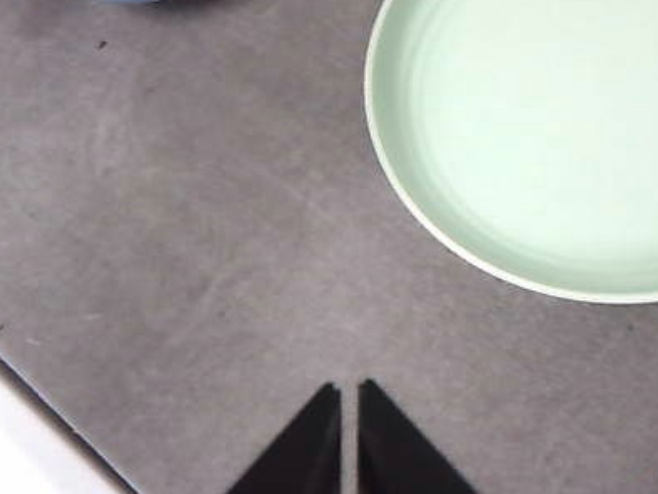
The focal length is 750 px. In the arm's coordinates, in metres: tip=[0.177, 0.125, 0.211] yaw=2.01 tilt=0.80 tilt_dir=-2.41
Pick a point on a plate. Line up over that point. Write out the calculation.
Plate: pixel (617, 60)
Going straight down, the gripper lands at: (479, 480)
Offset right in the image ~ 0.070 m
Offset up in the image ~ 0.174 m
Image right, in the arm's axes = (cos(yaw), sin(yaw)) = (cos(2.01), sin(2.01)) = (-0.425, 0.905)
Image up, in the arm's axes = (-sin(yaw), cos(yaw)) = (-0.905, -0.425)
Move = offset right * image right + offset up * image up = 0.070 * (-0.425, 0.905) + 0.174 * (-0.905, -0.425) = (-0.187, -0.011) m
New position = tip + move = (0.177, 0.125) + (-0.187, -0.011) = (-0.010, 0.114) m
Distance to move = sqrt((-0.187)**2 + (-0.011)**2) = 0.187 m
Lined up before moving (within 0.02 m)? 0.187 >= 0.02, so no
